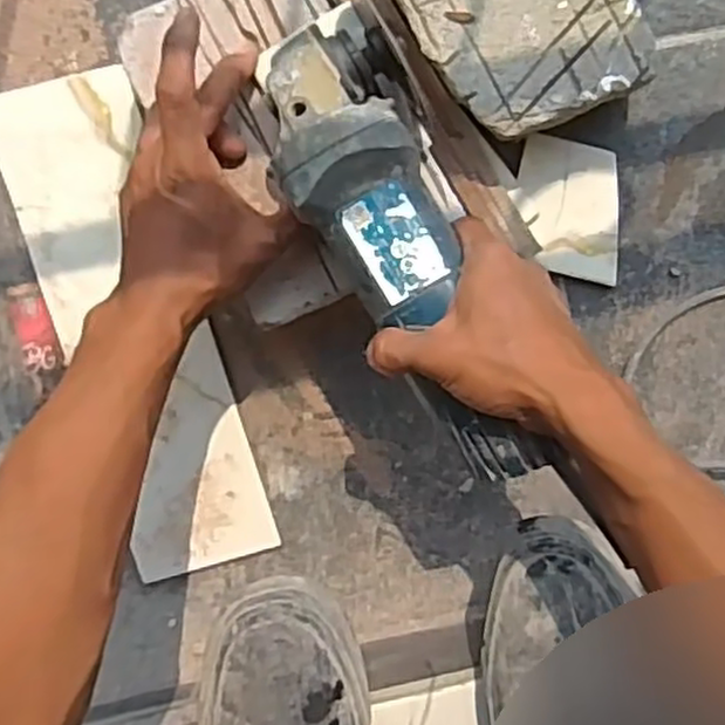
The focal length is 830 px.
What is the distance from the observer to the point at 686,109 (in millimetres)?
538

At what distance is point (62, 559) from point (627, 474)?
0.241 meters

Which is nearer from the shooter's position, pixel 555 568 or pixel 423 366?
pixel 423 366

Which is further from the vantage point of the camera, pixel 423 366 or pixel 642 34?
pixel 642 34

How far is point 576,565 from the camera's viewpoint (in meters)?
0.508

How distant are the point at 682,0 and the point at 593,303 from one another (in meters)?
0.217

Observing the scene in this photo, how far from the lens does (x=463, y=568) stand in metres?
0.610

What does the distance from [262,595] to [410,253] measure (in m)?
0.237

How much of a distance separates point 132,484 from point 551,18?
1.128 ft

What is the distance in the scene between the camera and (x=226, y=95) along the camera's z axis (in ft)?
1.539

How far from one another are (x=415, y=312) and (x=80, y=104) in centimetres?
28.8

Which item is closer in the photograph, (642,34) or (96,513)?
(96,513)

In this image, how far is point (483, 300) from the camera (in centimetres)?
39.6

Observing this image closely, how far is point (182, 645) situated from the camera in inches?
25.04

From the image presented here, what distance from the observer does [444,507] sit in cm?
60.3

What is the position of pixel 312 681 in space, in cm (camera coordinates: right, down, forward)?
(-2.5, 18.8, 51.4)

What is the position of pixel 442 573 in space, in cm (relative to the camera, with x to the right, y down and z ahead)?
(6.3, 15.4, 61.5)

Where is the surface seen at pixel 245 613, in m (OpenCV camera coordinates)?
(-0.064, 0.148, 0.519)

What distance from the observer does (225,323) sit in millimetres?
594

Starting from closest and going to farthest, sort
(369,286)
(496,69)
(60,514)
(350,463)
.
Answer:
(60,514), (369,286), (496,69), (350,463)

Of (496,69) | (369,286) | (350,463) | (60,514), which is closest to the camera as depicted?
(60,514)

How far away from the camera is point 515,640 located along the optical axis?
516mm

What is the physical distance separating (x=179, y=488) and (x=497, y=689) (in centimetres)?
25.4
